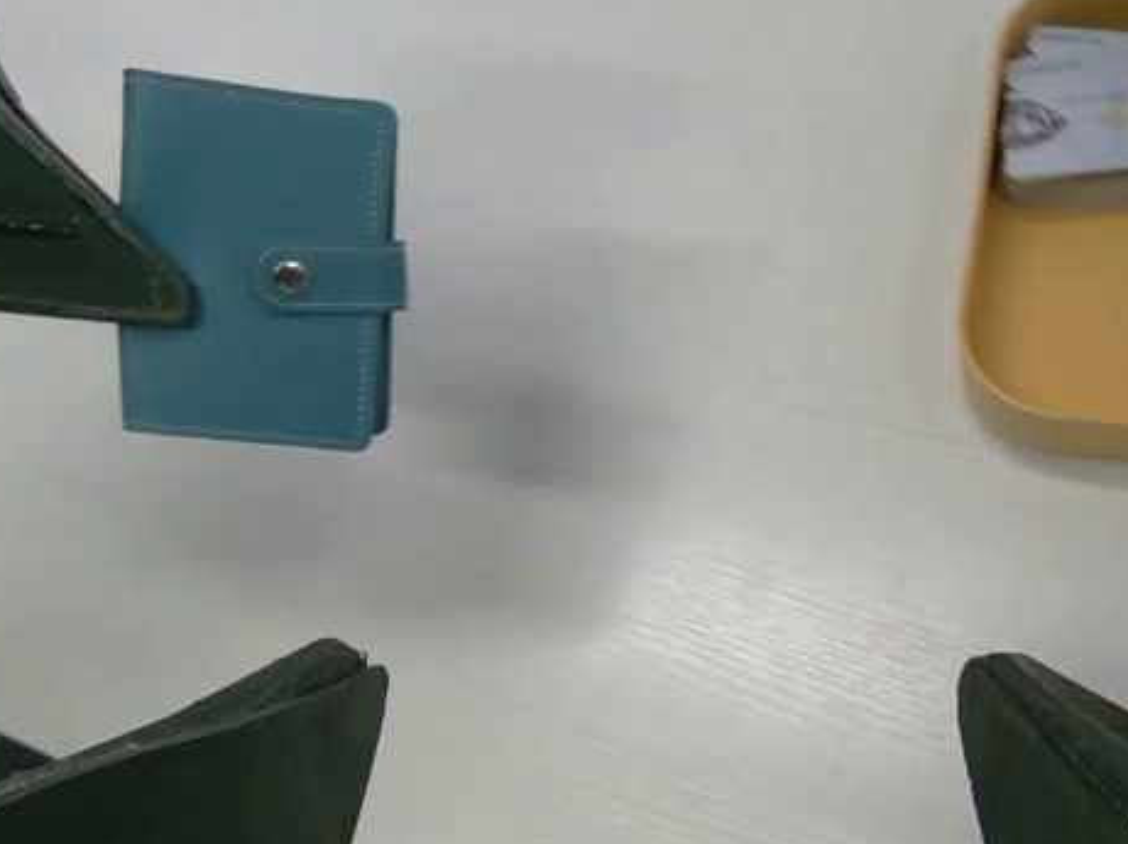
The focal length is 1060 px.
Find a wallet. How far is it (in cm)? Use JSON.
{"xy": [253, 162], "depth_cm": 30.7}
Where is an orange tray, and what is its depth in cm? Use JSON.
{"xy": [1119, 297], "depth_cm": 40.1}
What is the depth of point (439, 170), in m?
0.505
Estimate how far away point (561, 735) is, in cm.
41.1
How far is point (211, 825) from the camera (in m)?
0.096
